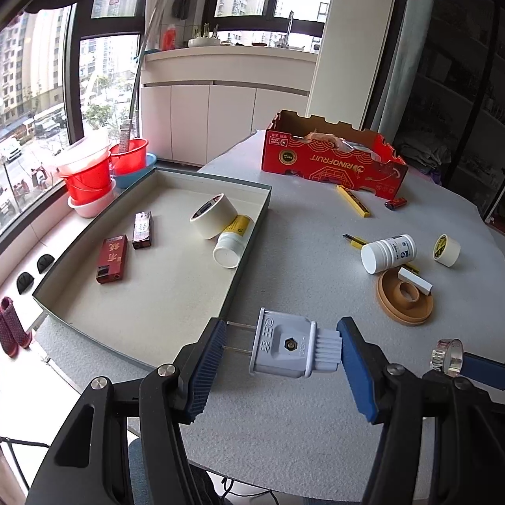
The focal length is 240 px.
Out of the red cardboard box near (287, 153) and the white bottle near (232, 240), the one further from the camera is the red cardboard box.
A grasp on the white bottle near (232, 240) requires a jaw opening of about 3.1 cm.
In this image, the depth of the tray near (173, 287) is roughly 23.7 cm.
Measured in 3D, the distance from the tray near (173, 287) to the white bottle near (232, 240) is 8.1 cm.
